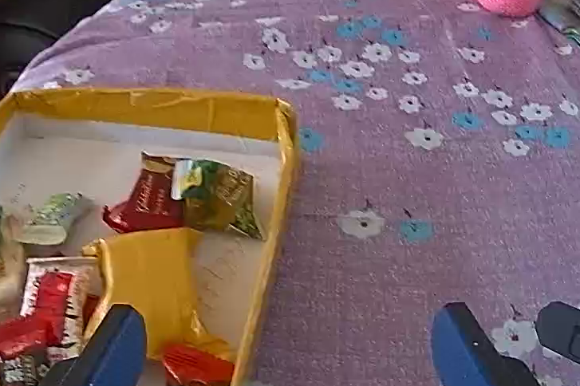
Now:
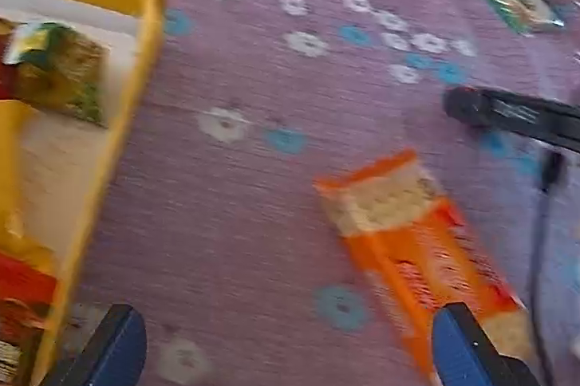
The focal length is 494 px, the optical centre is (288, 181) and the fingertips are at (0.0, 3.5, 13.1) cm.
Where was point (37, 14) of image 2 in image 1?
[187, 149]
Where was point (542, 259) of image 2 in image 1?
out of view
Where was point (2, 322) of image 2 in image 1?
out of view
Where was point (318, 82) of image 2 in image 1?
[438, 171]
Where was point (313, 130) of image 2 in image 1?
[438, 216]
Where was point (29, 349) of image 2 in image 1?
out of view
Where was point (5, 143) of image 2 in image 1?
[182, 262]
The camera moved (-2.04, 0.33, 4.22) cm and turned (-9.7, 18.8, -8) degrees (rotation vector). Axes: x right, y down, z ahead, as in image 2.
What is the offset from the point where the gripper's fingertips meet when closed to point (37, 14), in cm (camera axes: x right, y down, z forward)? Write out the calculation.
In image 1: (187, 149)
Lens distortion: too large to triangulate
Depth by eye: about 24.3 cm
Right of the camera: about -14.2 cm
Down from the camera: about -9.5 cm
From the fingertips = (right, down, depth) - fingertips = (-14.2, -9.5, 24.3) - (0.0, 3.5, 13.1) = (-14.2, -13.0, 11.2) cm
Between the fingers? no
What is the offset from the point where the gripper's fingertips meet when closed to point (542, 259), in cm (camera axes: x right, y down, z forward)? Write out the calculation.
In image 1: out of view, so can't triangulate
Depth by eye: about 25.3 cm
Right of the camera: about 14.5 cm
Down from the camera: about 4.5 cm
From the fingertips = (right, down, depth) - fingertips = (14.5, 4.5, 25.3) - (0.0, 3.5, 13.1) = (14.5, 1.0, 12.2) cm
Between the fingers? no
